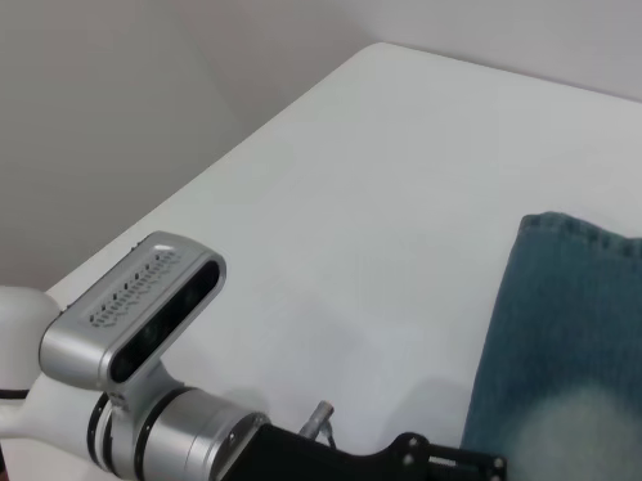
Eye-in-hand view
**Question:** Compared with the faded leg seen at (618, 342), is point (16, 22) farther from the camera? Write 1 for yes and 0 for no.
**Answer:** 1

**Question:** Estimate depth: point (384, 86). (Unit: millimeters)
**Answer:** It's about 881mm away.

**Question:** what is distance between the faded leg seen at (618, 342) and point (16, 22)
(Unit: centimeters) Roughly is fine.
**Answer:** Best guess: 116cm.

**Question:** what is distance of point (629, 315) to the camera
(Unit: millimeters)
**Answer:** Close to 492mm.

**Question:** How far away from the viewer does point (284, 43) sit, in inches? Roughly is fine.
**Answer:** Point (284, 43) sits about 45in away.

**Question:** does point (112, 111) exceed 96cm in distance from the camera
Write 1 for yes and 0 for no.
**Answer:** 1

